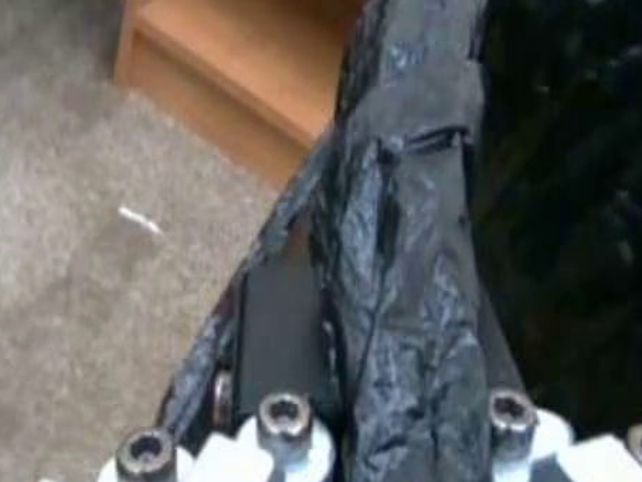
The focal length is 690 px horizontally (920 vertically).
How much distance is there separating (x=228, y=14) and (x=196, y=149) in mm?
127

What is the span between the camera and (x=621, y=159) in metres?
0.213

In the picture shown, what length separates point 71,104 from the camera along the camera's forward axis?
665 mm

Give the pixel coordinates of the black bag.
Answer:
(417, 314)

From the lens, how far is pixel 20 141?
609 millimetres

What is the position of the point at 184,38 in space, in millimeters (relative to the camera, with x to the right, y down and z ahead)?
(-135, -150, 682)

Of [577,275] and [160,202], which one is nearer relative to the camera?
[577,275]

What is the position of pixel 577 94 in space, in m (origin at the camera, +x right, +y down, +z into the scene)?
(0.072, -0.031, 0.197)

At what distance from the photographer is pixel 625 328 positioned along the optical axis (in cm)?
23.2

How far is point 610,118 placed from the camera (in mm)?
206

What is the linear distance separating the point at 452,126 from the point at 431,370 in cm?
3.4

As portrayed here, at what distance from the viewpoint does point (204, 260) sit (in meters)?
0.605

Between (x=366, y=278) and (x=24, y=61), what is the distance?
2.170ft

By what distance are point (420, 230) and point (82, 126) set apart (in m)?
0.603

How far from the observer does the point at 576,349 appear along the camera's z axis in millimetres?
233

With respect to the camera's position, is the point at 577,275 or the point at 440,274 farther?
the point at 577,275

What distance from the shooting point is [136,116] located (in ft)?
2.269

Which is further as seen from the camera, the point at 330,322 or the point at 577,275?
the point at 577,275
